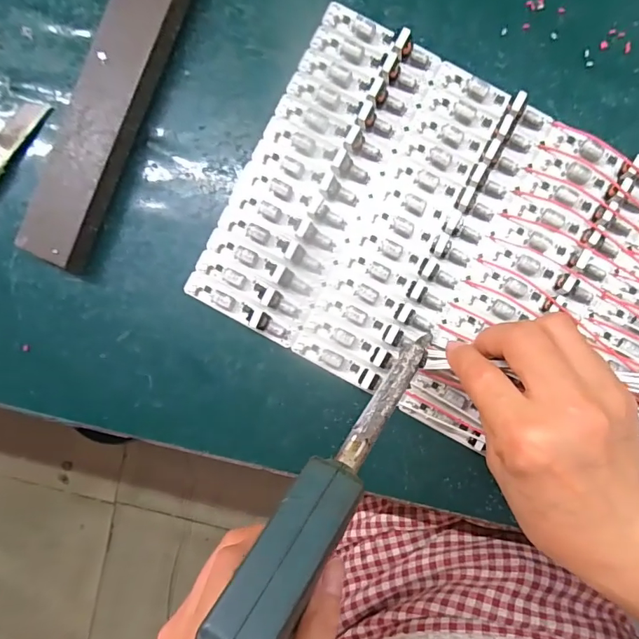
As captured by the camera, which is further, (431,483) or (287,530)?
(431,483)

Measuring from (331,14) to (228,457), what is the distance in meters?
0.27

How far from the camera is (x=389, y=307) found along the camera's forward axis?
279 mm

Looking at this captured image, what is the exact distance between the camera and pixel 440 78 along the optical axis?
0.939 ft

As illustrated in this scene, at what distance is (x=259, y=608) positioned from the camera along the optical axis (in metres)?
0.15

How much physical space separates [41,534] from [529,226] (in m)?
1.29

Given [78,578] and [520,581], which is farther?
[78,578]

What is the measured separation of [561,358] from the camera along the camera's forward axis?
7.56 inches

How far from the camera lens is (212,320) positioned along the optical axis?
296mm

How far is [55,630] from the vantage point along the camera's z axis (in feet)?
3.69

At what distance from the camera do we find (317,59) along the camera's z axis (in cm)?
30.0

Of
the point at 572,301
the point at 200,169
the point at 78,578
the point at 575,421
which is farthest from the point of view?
the point at 78,578

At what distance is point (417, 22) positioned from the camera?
0.29m

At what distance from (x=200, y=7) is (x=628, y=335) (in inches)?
12.63

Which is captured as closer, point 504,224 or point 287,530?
point 287,530

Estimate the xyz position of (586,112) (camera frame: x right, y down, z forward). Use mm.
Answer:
(160, -121, 273)

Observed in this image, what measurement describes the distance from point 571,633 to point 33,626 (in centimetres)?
133.7

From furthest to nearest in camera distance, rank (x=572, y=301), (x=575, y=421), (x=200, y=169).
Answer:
1. (x=200, y=169)
2. (x=572, y=301)
3. (x=575, y=421)

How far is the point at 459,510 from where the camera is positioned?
26.0 centimetres

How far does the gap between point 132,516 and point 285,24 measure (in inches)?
41.53

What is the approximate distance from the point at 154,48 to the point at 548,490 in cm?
31.8

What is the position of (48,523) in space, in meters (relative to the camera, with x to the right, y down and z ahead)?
(-0.623, 0.487, 1.119)

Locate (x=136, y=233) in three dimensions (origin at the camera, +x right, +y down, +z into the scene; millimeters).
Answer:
(-108, -49, 310)
